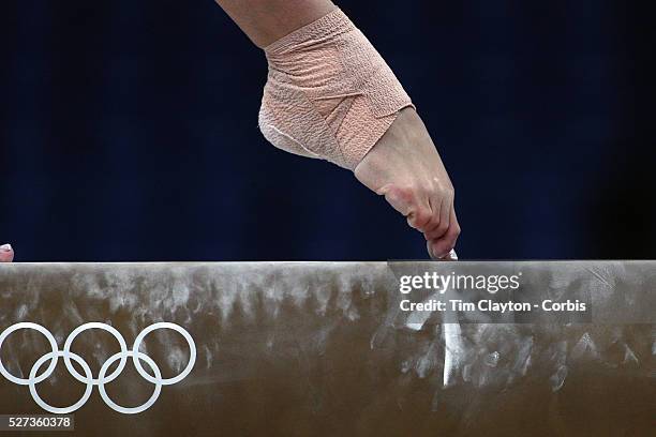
Is the beige bandage wrap or the spot at pixel 626,284 the nearer one? Format: JSON Answer: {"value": "spot at pixel 626,284"}
how far away is the spot at pixel 291,300 from the camera in this shot
Measure in centimetres. Format: JSON Answer: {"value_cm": 116.8}
What is the Euclidean distance between the beige bandage wrap at pixel 328,92 and the spot at pixel 569,312, in centimetres? Format: JSON Answer: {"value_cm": 34.8}
